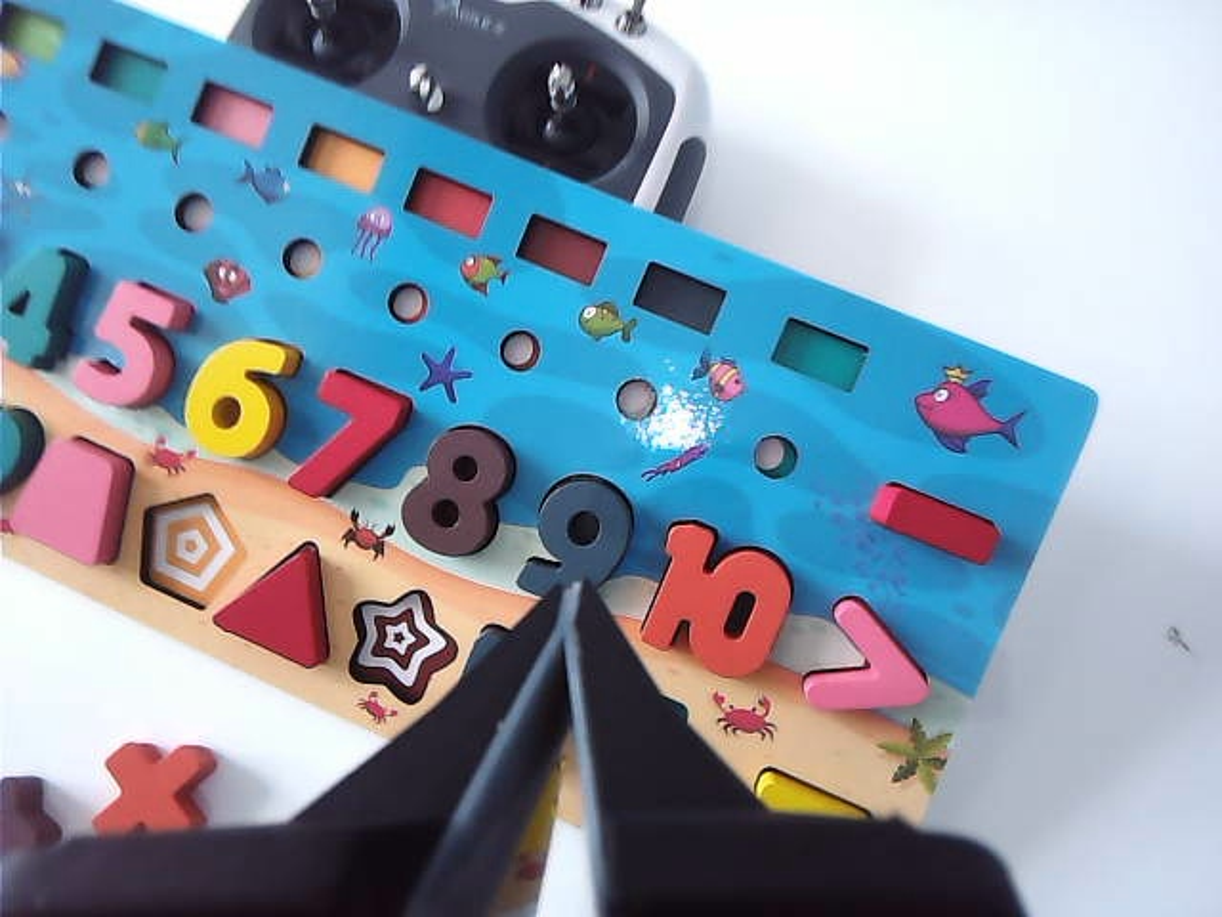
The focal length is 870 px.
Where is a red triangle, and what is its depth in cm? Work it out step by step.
Pixel: (277, 612)
Edge pixels: (260, 577), (327, 658)
Apparent size = √((327 − 260)² + (658 − 577)²) = 105 px
Real size ≈ 3.2 cm
Distance = focal length × real size ÷ apparent size = 870 × 3.2 ÷ 105 = 26.5 cm
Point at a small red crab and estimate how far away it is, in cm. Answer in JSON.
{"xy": [739, 717], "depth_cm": 25.9}
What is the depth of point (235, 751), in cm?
27.2
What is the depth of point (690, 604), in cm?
25.3
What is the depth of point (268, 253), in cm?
28.1
